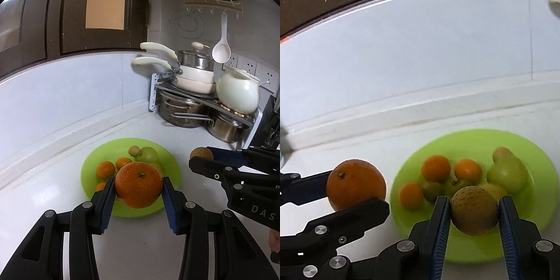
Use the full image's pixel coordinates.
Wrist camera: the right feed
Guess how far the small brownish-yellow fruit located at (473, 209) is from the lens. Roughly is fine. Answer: 11 cm
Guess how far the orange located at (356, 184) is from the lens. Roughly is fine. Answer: 14 cm
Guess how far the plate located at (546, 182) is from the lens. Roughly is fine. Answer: 25 cm
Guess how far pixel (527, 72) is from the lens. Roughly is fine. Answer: 40 cm
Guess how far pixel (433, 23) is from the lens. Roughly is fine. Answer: 36 cm
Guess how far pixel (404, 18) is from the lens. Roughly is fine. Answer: 36 cm
